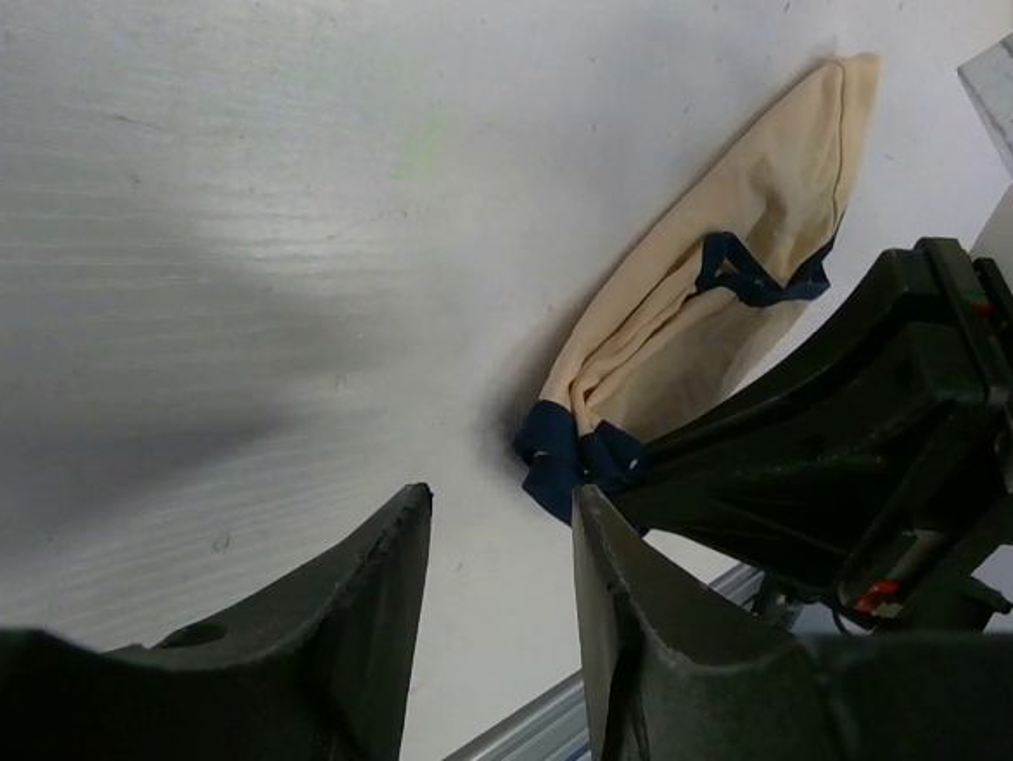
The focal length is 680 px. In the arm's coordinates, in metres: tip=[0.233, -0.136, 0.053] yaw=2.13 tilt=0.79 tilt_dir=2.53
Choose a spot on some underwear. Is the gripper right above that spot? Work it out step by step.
Underwear: pixel (719, 305)
Where the gripper would land: (386, 403)
Error right in the picture: about 0.131 m
Error up in the picture: about -0.008 m (measured parallel to the ground, though from here the point appears above the landing spot)
Picture right, in the arm's axes = (cos(yaw), sin(yaw)) = (cos(2.13), sin(2.13)) = (-0.531, 0.848)
Picture up, in the arm's axes = (-sin(yaw), cos(yaw)) = (-0.848, -0.531)
Move = error right * picture right + error up * picture up = 0.131 * (-0.531, 0.848) + (-0.008) * (-0.848, -0.531) = (-0.063, 0.115) m
Target = tip + move = (0.233, -0.136) + (-0.063, 0.115) = (0.170, -0.021) m
Distance to move = sqrt((-0.063)^2 + 0.115^2) = 0.131 m
Lined up (within 0.02 m)? 0.131 >= 0.02, so no
